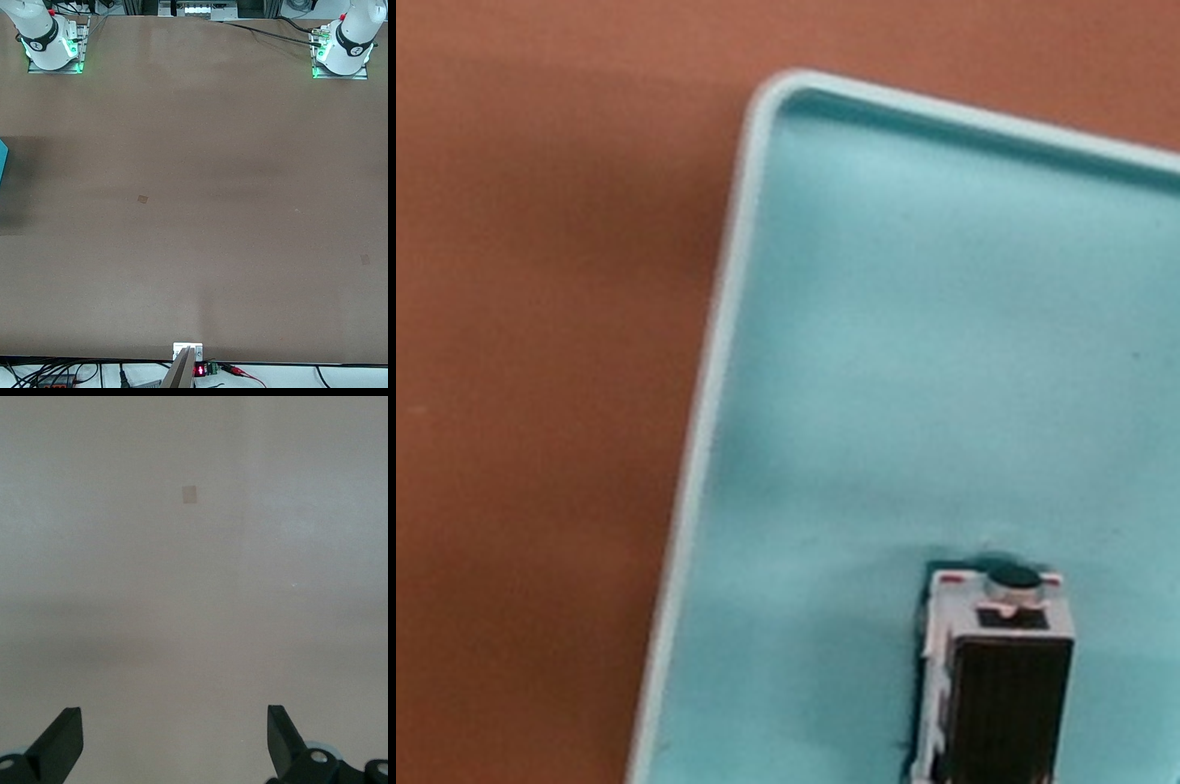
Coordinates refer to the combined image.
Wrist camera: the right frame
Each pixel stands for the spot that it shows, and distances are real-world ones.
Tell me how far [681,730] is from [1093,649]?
0.171 metres

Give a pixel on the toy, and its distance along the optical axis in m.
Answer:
[997,712], 0.414 m

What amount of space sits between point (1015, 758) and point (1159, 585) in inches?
3.73

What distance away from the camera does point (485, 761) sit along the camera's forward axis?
47.1cm

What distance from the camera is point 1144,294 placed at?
42.4cm

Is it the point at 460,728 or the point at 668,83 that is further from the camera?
the point at 460,728

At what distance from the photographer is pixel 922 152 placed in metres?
0.406

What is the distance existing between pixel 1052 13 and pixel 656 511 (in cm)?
22.7

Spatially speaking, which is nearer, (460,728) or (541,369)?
(541,369)

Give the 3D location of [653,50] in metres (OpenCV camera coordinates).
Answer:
(-0.045, -0.114, 0.396)

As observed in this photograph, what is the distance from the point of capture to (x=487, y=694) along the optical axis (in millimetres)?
462

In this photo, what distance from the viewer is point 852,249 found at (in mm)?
416

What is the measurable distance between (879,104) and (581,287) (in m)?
0.156

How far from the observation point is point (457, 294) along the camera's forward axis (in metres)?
0.417

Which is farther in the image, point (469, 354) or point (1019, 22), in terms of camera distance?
point (469, 354)

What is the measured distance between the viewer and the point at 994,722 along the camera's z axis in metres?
0.415

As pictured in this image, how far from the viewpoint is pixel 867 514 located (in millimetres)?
445

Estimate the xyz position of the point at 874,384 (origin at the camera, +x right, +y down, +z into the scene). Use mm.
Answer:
(32, -2, 431)
